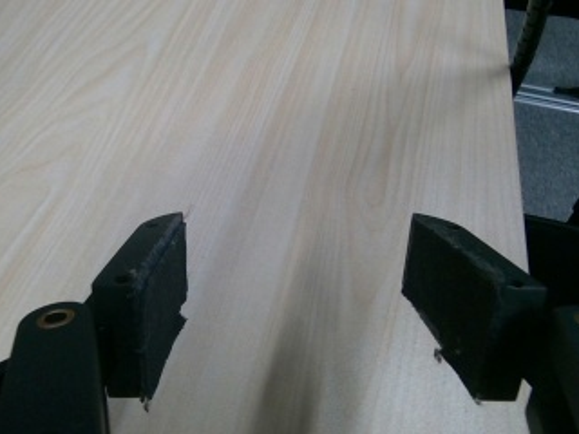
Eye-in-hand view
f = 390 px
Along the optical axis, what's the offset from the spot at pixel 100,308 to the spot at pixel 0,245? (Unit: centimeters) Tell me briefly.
10.4 centimeters more distance.
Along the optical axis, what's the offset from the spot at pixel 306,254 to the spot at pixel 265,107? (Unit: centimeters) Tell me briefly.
5.1 centimeters more distance.
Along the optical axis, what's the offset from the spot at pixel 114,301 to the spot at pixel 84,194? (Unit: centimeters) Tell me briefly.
12.2 centimeters more distance.
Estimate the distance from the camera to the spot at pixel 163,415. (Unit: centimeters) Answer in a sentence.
Its depth is about 14.0 centimeters.
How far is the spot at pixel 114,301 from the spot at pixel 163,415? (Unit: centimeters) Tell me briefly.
roughly 9.3 centimeters
